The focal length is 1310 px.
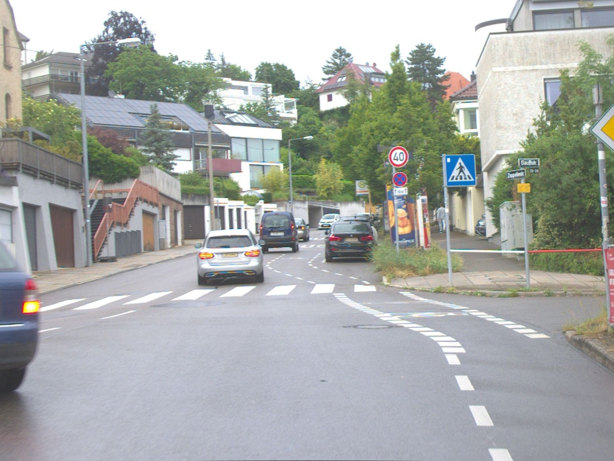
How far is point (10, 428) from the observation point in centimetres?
934

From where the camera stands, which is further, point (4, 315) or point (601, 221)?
point (601, 221)

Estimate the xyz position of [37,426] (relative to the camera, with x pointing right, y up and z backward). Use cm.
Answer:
(-194, -139, -942)

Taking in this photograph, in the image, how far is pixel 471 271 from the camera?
115 feet

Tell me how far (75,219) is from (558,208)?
21746mm

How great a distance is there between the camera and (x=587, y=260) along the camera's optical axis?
3331cm

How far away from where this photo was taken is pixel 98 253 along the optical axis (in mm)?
51178

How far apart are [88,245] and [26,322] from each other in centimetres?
4191

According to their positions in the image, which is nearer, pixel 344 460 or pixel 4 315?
pixel 344 460

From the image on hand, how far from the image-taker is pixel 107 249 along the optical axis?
176 feet

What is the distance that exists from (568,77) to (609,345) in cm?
3289

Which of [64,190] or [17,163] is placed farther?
[64,190]

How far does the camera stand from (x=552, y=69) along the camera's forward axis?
1806 inches

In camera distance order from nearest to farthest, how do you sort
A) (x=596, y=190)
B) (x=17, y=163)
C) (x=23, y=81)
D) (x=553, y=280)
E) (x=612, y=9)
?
(x=553, y=280), (x=596, y=190), (x=17, y=163), (x=612, y=9), (x=23, y=81)

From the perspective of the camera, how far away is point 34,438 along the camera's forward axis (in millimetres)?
9053

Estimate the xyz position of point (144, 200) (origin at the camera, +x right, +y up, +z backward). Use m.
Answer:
(-7.67, 1.42, -61.85)

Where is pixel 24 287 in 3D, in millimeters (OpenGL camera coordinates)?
(-2103, -423, -9777)

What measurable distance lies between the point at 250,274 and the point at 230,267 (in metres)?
0.62

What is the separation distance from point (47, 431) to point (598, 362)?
22.3ft

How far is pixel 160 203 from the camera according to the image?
66402 millimetres

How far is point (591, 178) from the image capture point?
3372cm

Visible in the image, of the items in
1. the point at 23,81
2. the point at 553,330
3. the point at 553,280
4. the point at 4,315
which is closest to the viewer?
the point at 4,315

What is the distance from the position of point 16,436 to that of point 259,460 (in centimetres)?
181
